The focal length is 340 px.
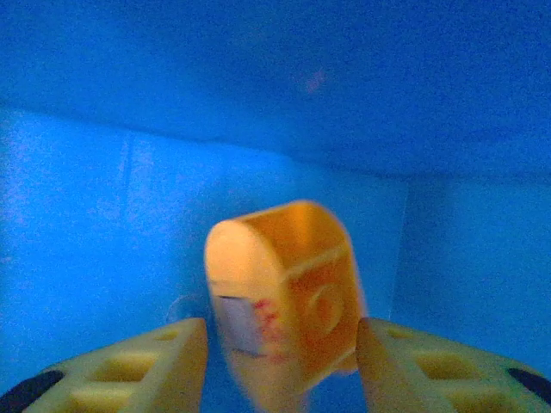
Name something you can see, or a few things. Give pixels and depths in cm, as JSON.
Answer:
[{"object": "small orange-yellow studded brick", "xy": [293, 284], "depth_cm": 8.8}]

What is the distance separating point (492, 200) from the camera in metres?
0.134

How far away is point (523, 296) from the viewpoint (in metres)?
0.126

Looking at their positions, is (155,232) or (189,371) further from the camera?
(155,232)

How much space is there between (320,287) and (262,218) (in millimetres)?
25

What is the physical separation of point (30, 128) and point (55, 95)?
2.4 cm

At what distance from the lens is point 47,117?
0.094 m

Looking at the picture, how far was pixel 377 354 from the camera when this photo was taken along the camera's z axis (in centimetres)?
7.6

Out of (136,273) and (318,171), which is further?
(318,171)

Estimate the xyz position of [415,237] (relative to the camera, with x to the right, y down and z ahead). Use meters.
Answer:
(0.068, 0.013, 0.164)

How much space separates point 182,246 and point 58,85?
63 millimetres

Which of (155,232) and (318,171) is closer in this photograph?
(155,232)

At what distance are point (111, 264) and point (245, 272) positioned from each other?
47 millimetres

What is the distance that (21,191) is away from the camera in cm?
9.3

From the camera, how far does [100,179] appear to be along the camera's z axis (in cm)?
10.3

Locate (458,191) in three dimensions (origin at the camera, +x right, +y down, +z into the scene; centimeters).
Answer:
(7.9, -0.8, 14.6)

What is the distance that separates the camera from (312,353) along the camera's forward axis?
92 millimetres

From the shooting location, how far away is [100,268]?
10.6 centimetres
